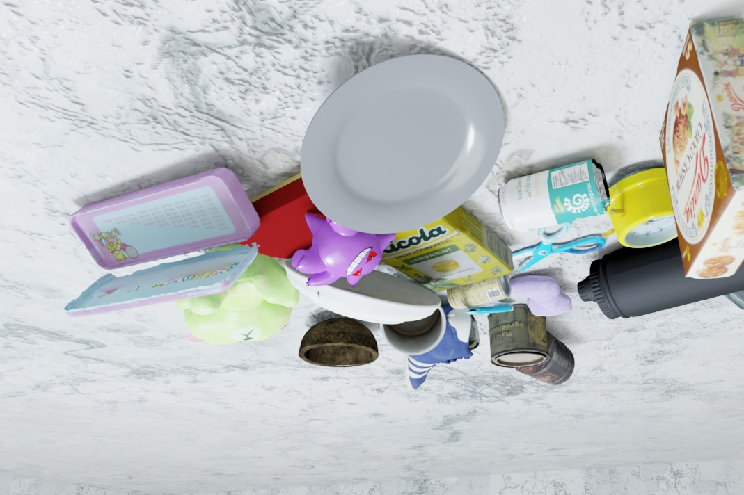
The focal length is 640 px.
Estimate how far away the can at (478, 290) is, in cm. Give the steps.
Endpoints: (448, 301), (510, 286)
True size ≈ 8.5 cm
Size in pixels = √((510 - 448)² + (301 - 286)²) = 64 px
Distance = focal length × true size / size in pixels = 640 × 8.5 / 64 = 85.0 cm
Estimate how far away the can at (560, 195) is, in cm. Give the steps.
Endpoints: (500, 210), (606, 183)
True size ≈ 10.8 cm
Size in pixels = √((606 - 500)² + (210 - 183)²) = 109 px
Distance = focal length × true size / size in pixels = 640 × 10.8 / 109 = 63.4 cm
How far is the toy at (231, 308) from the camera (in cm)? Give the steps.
Endpoints: (189, 338), (289, 280)
True size ≈ 14.2 cm
Size in pixels = √((289 - 189)² + (338 - 280)²) = 116 px
Distance = focal length × true size / size in pixels = 640 × 14.2 / 116 = 78.3 cm
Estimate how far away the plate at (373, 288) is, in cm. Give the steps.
Endpoints: (290, 281), (441, 305)
True size ≈ 17.4 cm
Size in pixels = √((441 - 290)² + (305 - 281)²) = 153 px
Distance = focal length × true size / size in pixels = 640 × 17.4 / 153 = 72.8 cm
